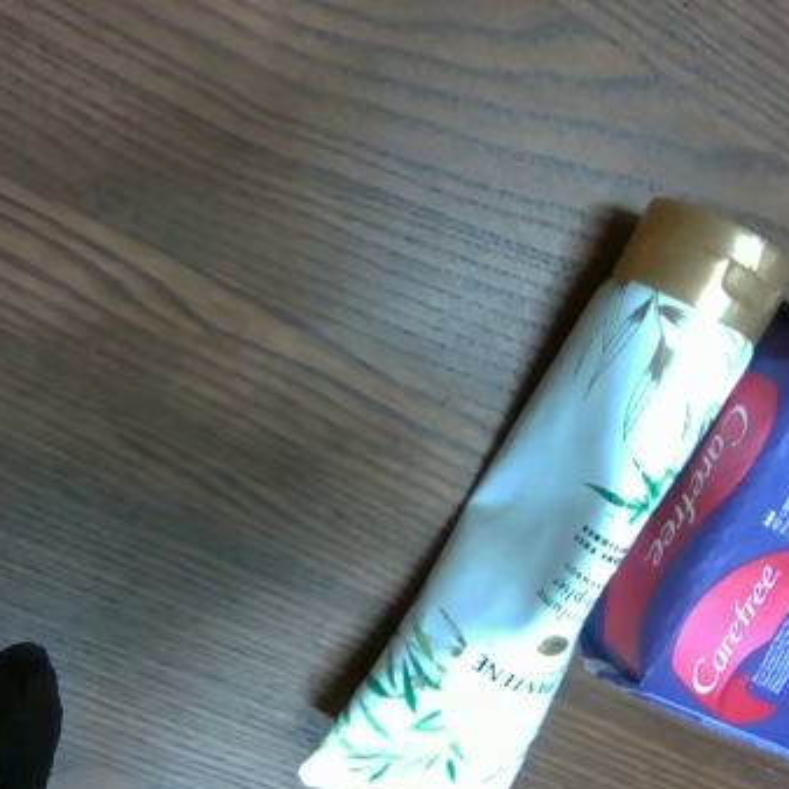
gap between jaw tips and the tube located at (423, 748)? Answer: I'd put it at 16 centimeters.
